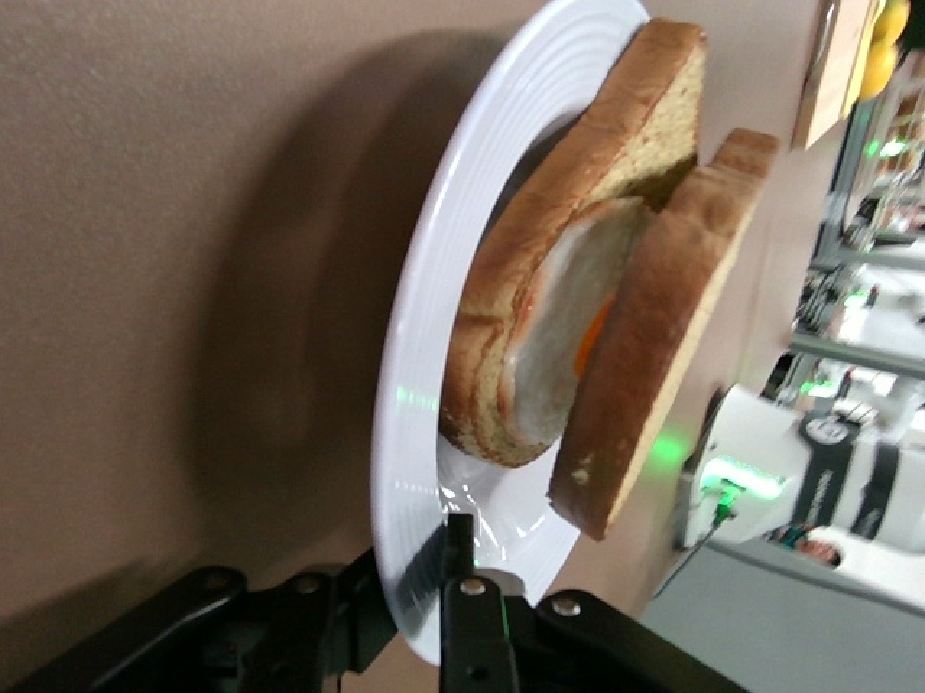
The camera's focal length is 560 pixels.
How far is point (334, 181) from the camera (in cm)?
14.4
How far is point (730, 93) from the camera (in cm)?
41.0
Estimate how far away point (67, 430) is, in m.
0.109
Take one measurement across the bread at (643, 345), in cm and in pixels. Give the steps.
True span ≈ 13.4 cm
Endpoints: (569, 520), (737, 129)
Apparent span = sqrt((737 - 569)^2 + (520 - 129)^2) = 426 px
